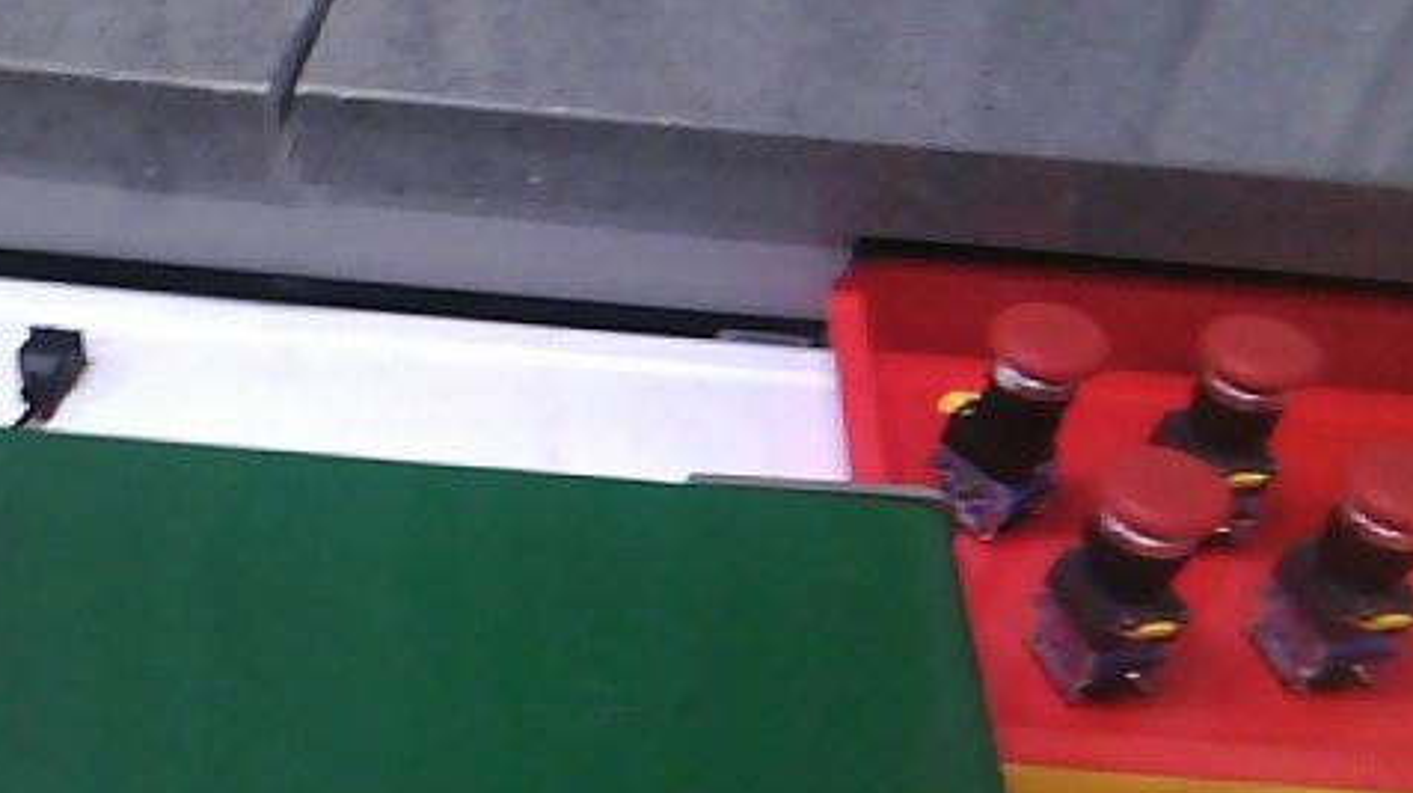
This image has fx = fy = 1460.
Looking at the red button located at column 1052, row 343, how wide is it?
About 3.7 centimetres.
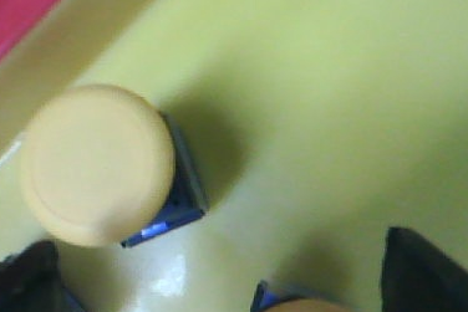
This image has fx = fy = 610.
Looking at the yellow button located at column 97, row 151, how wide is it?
About 3.7 centimetres.
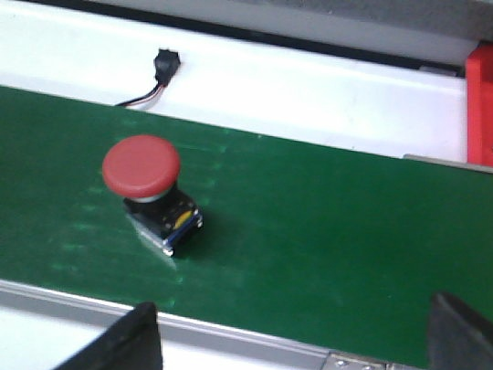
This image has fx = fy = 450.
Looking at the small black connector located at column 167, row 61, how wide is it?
About 2.2 centimetres.
